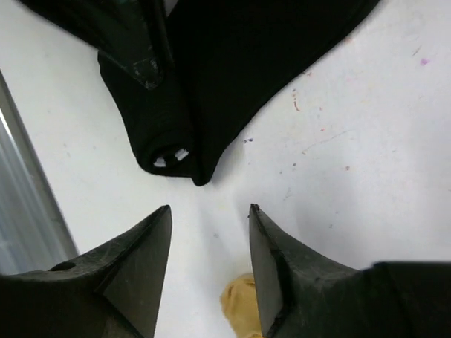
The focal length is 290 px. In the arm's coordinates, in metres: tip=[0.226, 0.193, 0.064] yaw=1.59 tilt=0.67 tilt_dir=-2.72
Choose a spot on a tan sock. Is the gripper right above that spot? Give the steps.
Tan sock: pixel (238, 301)
Where the gripper would land: (236, 182)
Offset right in the image ≈ 0.006 m
Offset up in the image ≈ -0.085 m
Image right, in the arm's axes = (cos(yaw), sin(yaw)) = (cos(1.59), sin(1.59)) = (-0.019, 1.000)
Image up, in the arm's axes = (-sin(yaw), cos(yaw)) = (-1.000, -0.019)
Move = offset right × image right + offset up × image up = 0.006 × (-0.019, 1.000) + (-0.085) × (-1.000, -0.019) = (0.085, 0.008) m
Target = tip + move = (0.226, 0.193) + (0.085, 0.008) = (0.311, 0.201) m
Distance to move = √(0.085² + 0.008²) = 0.085 m
Lined up (within 0.02 m)? 0.085 ≥ 0.02, so no
